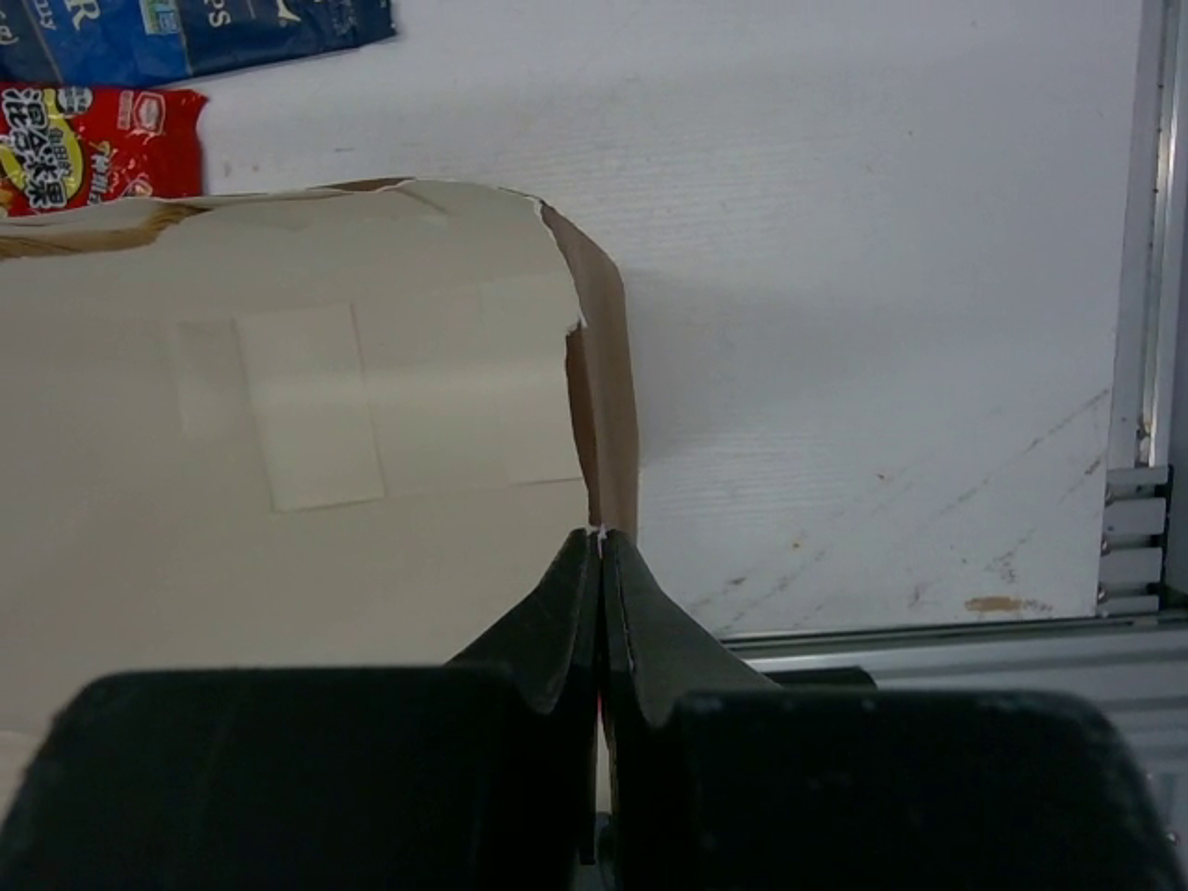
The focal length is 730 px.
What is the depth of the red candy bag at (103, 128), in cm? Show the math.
Actual size ~ 5.2 cm
Endpoints: (103, 88), (103, 201)
Apparent size = 201 - 88 = 113 px
Depth = focal length * actual size / apparent size = 730 * 5.2 / 113 = 33.6 cm
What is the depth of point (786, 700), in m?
0.033
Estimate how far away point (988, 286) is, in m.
0.377
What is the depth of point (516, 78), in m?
0.363
